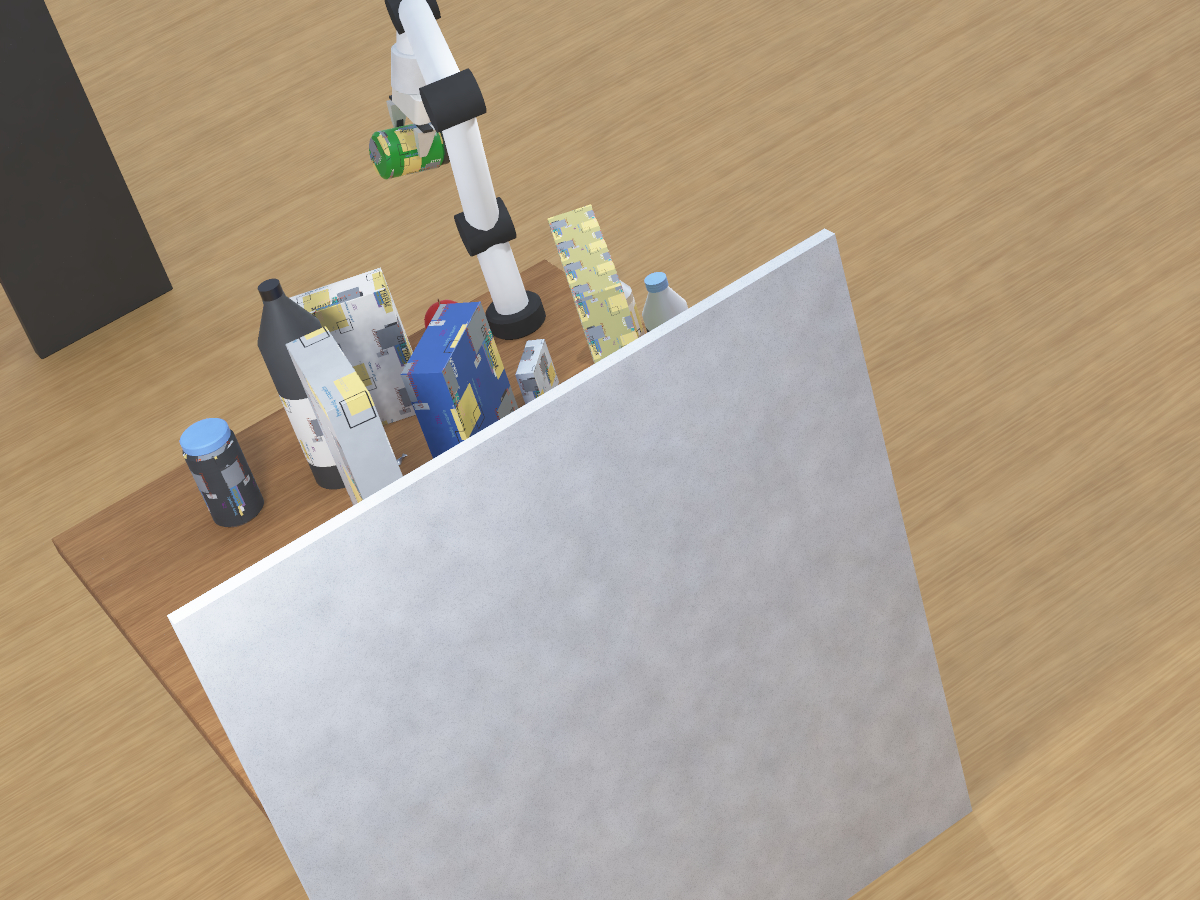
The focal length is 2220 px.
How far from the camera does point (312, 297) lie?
3.065 metres

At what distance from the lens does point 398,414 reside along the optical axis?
10.313 feet

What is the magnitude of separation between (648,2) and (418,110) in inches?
81.05

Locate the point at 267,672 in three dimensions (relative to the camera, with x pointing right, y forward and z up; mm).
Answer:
(-356, 2378, -238)

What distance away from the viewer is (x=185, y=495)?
3141mm

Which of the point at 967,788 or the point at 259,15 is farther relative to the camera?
the point at 259,15

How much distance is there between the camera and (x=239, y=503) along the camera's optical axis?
302.0 cm

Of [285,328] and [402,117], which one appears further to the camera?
[402,117]

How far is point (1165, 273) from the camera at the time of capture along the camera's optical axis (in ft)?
13.137

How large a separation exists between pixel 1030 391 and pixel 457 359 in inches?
53.34

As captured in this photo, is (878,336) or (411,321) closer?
(878,336)

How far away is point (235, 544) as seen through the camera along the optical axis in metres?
3.012

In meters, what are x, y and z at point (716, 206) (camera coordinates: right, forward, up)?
(0.242, 4.615, 0.505)

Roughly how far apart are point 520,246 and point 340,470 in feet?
6.134

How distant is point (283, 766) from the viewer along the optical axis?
2439mm

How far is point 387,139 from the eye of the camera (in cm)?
359.6

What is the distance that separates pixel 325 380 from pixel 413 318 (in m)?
1.870
